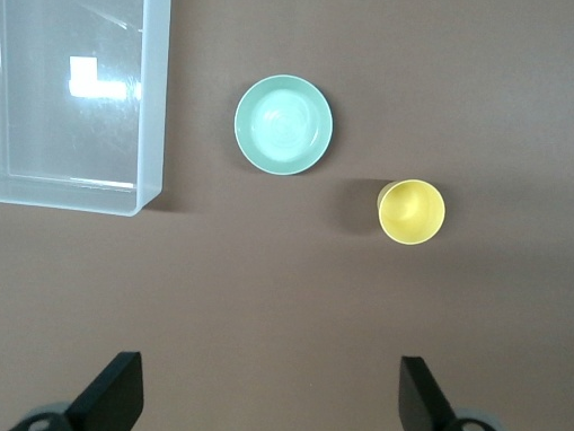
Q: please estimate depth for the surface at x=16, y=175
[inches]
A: 23.9 inches.
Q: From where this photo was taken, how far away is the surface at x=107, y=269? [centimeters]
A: 62.5 centimeters.
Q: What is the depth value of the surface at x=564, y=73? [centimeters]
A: 54.2 centimeters.
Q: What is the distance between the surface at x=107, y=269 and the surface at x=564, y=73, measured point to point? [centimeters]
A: 66.5 centimeters.
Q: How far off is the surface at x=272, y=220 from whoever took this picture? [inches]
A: 23.6 inches.
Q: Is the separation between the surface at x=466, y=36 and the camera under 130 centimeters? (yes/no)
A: Yes.
